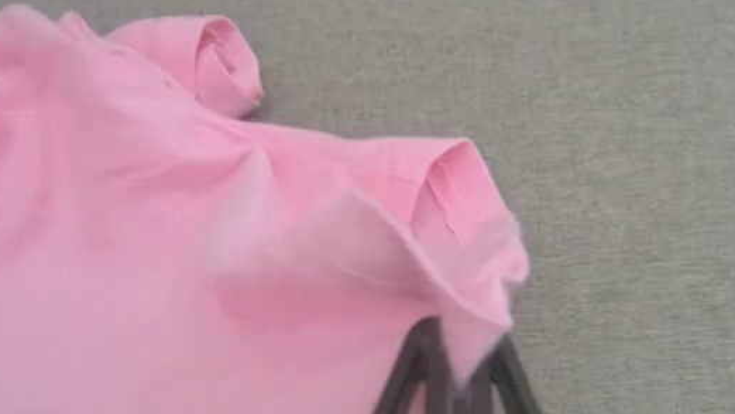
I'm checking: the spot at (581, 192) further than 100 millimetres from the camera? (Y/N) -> Y
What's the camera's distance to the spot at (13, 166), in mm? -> about 240 millimetres
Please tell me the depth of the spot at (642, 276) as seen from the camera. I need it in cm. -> about 20.9 centimetres
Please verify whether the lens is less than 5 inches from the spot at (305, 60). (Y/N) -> N
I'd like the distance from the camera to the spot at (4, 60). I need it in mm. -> about 254 millimetres
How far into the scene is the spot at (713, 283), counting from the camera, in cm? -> about 20.4 centimetres
